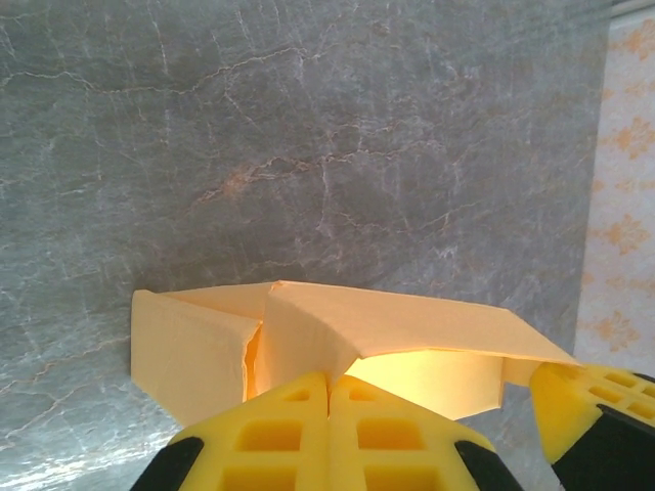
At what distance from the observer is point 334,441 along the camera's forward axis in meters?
0.064

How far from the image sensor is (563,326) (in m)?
0.541

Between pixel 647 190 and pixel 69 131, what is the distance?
671mm

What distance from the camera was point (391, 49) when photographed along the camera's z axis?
27.8cm

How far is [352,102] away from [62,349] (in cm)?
20.8

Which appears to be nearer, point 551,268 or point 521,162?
point 521,162

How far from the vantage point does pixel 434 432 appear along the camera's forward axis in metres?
0.066

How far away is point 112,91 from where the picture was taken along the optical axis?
0.555ft

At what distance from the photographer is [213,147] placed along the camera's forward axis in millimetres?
201

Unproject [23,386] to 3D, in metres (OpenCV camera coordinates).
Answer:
(-0.118, 0.055, 0.157)

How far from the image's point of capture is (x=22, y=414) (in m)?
0.158

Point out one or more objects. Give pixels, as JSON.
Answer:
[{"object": "paper box", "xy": [409, 321]}]

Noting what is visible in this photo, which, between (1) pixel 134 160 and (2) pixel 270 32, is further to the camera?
(2) pixel 270 32

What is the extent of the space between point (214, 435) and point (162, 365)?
109mm

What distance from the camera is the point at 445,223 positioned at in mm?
337

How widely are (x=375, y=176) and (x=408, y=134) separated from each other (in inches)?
1.93

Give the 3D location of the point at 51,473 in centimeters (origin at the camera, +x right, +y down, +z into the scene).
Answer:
(-11.3, 9.4, 16.6)

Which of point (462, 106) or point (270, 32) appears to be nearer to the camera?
point (270, 32)
